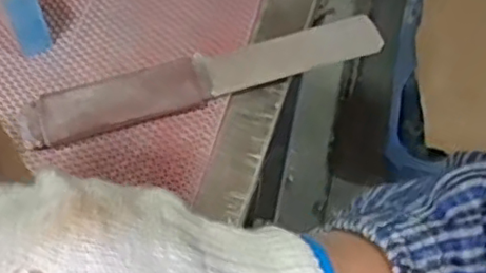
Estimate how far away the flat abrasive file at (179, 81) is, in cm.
49.5
